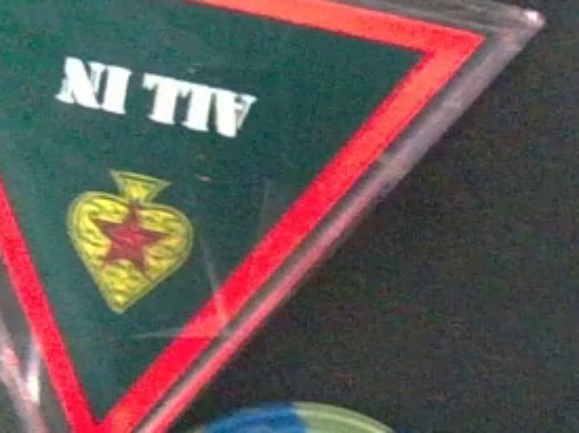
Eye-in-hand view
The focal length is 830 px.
### Measure the straight-line distance from the spot at (468, 66) to the spot at (226, 74). [centimetres] Leave out the unit.
2.4

### Measure the straight-line distance from the spot at (91, 398) to the spot at (55, 97). [centimetres] Leave out the unit.
3.1

### Measure the straight-line distance from the spot at (169, 417) to the spot at (97, 366). [centimetres] Leave out the unit.
0.9

### What's the camera depth reading for the spot at (55, 97)? [centimetres] Leave out the unit.
8.5

### How far away does the spot at (91, 398) sit from the point where this was shot? [centimetres] Leave out the unit.
8.9

### is the camera less than 3.6 cm away from the spot at (97, 366)
No

